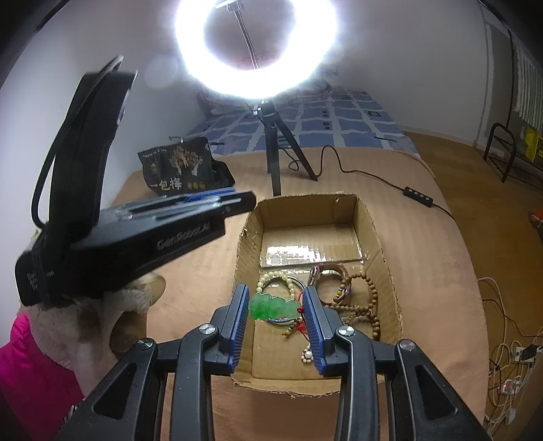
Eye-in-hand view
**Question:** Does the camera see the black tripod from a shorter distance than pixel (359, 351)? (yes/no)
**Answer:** no

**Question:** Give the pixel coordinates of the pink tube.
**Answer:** I can't see the pink tube here.

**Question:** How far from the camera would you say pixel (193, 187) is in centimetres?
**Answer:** The distance from the camera to pixel (193, 187) is 43.5 centimeters.

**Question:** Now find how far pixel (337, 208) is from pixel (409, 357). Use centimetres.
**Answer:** Straight-line distance, pixel (409, 357) to pixel (337, 208): 28.3 centimeters.

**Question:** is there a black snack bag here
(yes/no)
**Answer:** yes

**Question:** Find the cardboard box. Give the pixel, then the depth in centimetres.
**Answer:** (366, 218), 27.3 centimeters

